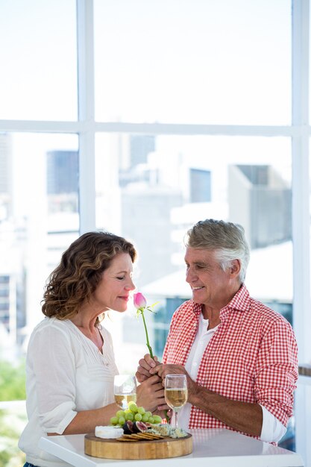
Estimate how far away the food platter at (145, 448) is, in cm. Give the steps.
Opposite edges: (84, 448), (192, 447)
Actual size ≈ 33.7 cm
Apparent size = √((192 − 84)² + (448 − 447)²) = 108 px
Focal length ≈ 800 px
Distance = focal length × actual size ÷ apparent size = 800 × 33.7 ÷ 108 = 249.6 cm
